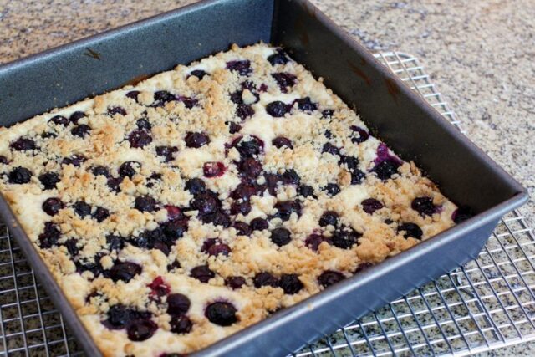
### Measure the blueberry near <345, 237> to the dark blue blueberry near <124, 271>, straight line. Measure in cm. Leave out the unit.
11

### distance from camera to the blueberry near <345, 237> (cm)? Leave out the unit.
54

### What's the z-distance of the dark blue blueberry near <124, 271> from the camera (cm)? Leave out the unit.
52

